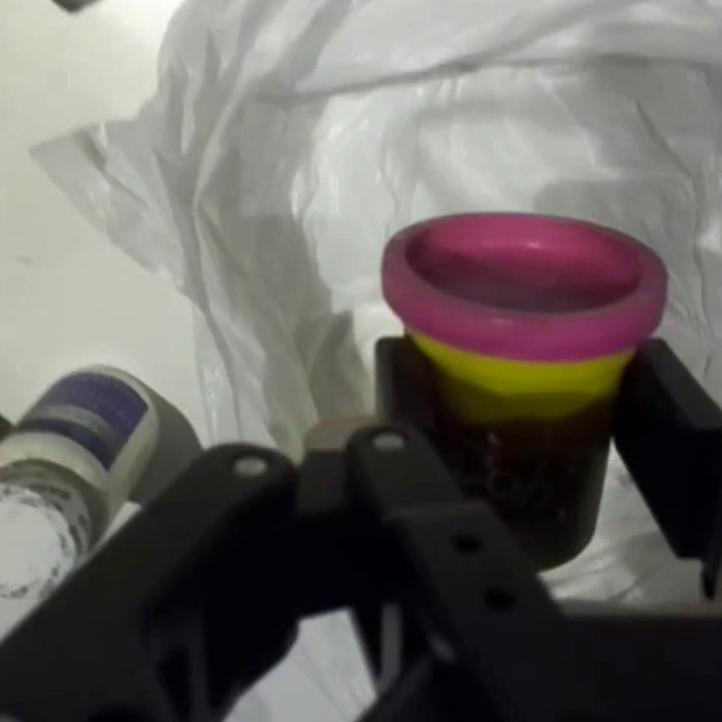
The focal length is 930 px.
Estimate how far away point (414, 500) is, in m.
0.11
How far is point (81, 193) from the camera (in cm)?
26.2
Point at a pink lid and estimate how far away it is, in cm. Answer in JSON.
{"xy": [518, 286], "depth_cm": 18.4}
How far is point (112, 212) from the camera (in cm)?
26.1
